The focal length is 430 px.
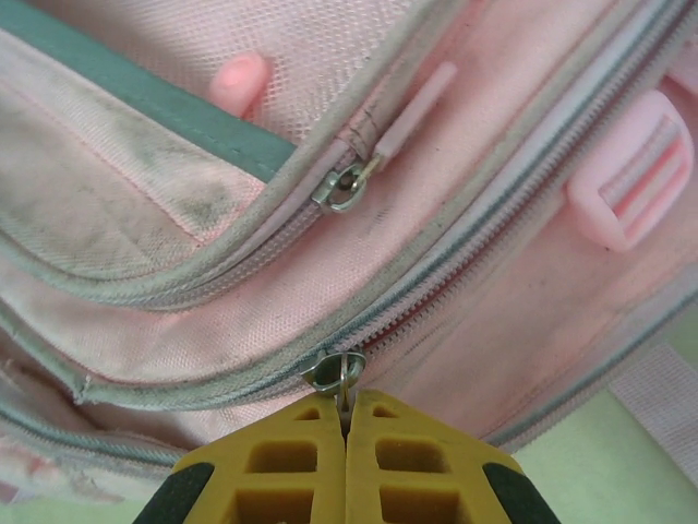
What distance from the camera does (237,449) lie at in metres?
0.068

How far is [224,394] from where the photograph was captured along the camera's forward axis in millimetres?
112

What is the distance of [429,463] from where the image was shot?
2.85 inches

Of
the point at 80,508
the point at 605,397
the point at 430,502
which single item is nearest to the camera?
the point at 430,502

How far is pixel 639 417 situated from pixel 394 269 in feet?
0.388

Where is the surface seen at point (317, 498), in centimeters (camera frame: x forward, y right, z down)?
(5.6, -0.4, 3.1)

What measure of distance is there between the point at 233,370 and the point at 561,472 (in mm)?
131

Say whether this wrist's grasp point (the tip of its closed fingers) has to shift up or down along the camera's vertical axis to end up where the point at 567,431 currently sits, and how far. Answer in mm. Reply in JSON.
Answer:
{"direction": "down", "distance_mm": 31}

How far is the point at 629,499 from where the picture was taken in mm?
155

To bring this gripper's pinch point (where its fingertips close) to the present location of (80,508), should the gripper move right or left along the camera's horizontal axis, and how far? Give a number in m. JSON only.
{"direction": "left", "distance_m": 0.131}

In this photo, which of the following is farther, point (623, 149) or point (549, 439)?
point (549, 439)

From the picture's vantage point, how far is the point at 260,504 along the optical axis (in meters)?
0.061

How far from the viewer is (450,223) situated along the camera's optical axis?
0.373ft

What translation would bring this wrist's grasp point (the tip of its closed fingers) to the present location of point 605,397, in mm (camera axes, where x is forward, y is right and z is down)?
(66, 96, 18)

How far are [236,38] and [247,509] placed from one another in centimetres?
13.5

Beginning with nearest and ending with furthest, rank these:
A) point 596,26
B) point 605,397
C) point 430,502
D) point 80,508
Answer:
point 430,502
point 596,26
point 605,397
point 80,508

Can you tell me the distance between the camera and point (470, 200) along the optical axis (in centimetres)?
11.4

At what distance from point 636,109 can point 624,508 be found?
13.8 centimetres

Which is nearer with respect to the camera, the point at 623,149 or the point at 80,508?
the point at 623,149

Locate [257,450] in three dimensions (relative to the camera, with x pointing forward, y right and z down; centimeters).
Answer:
(7.0, -1.4, 3.1)

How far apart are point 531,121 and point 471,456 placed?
3.44 inches

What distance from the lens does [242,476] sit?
0.061 m

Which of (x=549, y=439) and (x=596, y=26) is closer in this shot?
(x=596, y=26)

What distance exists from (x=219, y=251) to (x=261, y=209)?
0.016 m

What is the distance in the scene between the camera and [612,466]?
15.7 cm

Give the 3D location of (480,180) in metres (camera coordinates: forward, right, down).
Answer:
(0.113, 0.035, -0.021)

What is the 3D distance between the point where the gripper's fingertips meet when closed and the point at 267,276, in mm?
46
